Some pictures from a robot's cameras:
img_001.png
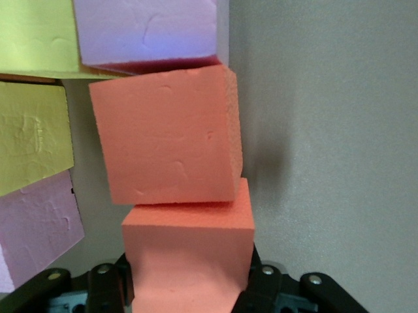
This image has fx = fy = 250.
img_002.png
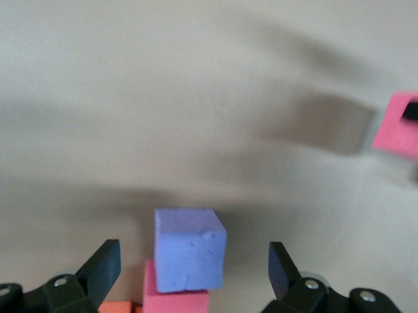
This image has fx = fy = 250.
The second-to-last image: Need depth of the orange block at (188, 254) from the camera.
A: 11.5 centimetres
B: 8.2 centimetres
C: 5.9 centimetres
A: 11.5 centimetres
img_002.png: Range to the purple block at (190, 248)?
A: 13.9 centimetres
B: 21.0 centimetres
B: 21.0 centimetres
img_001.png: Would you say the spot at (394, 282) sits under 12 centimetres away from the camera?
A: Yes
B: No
B: No
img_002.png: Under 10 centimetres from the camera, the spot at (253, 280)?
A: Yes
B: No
B: No
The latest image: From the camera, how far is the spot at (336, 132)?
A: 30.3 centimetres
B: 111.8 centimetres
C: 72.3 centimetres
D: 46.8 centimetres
A: 30.3 centimetres
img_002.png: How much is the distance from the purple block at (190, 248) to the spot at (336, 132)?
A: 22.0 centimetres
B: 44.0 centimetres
A: 22.0 centimetres
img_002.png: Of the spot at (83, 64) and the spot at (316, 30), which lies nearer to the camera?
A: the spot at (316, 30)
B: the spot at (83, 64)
B: the spot at (83, 64)
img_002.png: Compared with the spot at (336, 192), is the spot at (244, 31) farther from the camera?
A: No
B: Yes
A: No
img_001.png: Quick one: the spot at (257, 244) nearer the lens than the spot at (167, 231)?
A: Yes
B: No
B: No
